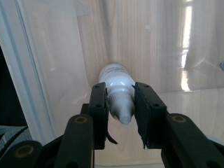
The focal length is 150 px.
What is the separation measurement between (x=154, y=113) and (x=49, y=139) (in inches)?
6.86

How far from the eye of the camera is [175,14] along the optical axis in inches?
5.72

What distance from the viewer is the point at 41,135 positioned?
196 mm

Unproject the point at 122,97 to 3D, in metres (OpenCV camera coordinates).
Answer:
(0.006, 0.008, 0.092)

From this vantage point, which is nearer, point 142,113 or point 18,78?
point 142,113

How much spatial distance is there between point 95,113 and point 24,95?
0.463 feet

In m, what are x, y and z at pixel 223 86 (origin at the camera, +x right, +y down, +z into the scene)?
(0.122, 0.003, 0.170)

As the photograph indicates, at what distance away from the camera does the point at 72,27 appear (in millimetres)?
151

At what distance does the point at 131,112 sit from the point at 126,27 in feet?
0.312

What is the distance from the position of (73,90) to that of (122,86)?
0.091 metres

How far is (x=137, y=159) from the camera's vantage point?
0.208 metres

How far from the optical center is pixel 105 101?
8.4 cm

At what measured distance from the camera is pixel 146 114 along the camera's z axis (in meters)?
0.074

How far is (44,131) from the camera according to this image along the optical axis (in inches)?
7.65

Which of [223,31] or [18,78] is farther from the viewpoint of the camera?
[18,78]

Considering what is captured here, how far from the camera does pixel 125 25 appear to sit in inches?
5.88

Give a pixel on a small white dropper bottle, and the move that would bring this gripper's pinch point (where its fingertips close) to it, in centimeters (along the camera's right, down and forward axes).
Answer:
[117, 81], offset (-0.2, -0.8, -0.9)

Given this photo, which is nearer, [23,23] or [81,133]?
[81,133]
